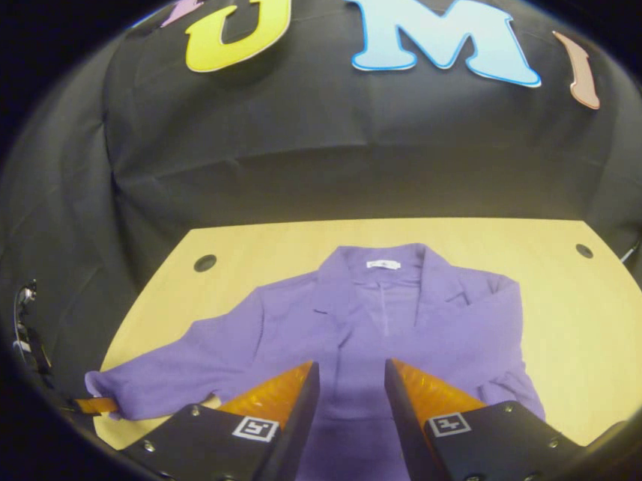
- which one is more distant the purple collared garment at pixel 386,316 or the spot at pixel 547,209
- The spot at pixel 547,209.
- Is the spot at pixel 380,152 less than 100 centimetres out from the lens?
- Yes.
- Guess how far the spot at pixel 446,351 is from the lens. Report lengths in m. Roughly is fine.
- 0.22 metres.
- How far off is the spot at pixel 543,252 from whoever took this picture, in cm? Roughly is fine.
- 34 centimetres.
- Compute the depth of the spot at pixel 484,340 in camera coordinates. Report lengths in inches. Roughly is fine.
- 8 inches.
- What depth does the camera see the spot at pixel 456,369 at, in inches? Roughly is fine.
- 8 inches.
